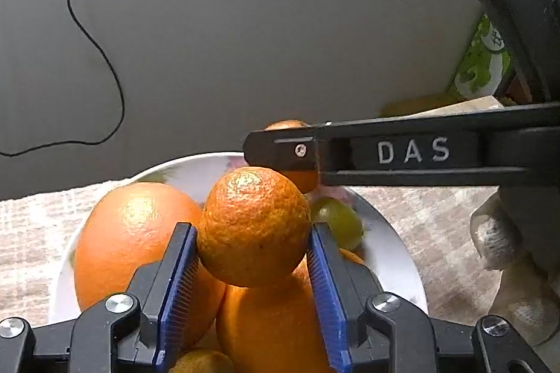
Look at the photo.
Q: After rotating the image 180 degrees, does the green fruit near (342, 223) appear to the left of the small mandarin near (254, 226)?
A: yes
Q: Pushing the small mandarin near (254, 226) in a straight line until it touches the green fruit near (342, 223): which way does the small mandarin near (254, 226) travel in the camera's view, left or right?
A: right
